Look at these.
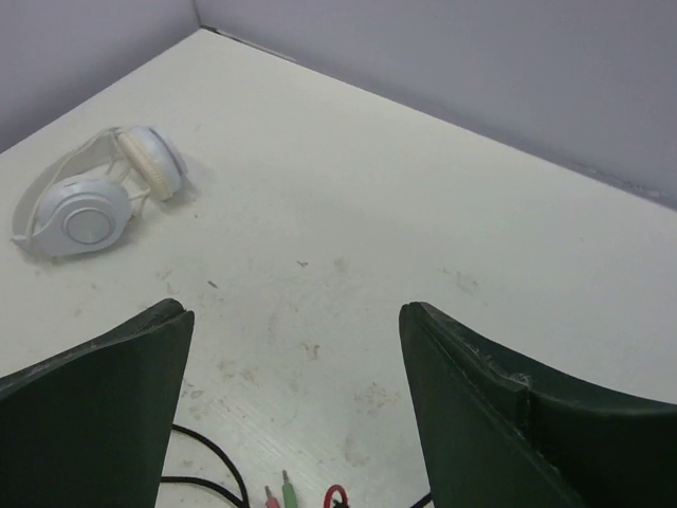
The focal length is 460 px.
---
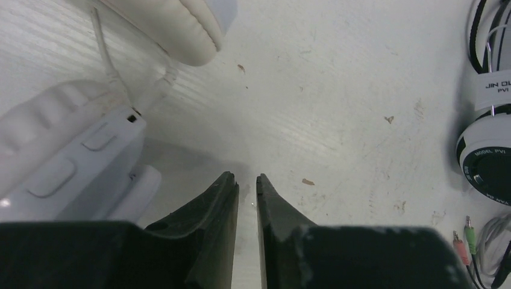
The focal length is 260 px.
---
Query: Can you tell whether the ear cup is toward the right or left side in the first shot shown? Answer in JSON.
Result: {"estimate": "left"}
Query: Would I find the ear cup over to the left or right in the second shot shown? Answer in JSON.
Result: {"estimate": "left"}
